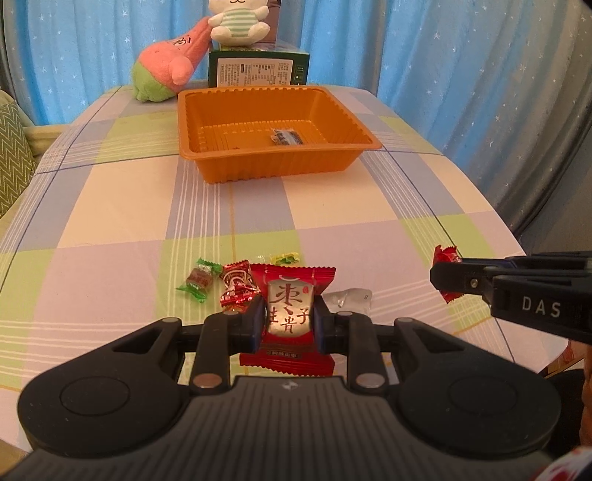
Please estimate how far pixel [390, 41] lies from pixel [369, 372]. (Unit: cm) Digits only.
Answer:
94.7
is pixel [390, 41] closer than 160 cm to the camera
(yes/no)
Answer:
yes
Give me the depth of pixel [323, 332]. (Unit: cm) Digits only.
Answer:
10.0
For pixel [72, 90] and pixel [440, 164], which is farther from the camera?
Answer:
pixel [72, 90]
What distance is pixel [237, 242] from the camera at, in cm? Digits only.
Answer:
29.5
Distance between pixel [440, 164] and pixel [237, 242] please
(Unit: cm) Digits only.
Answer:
44.4
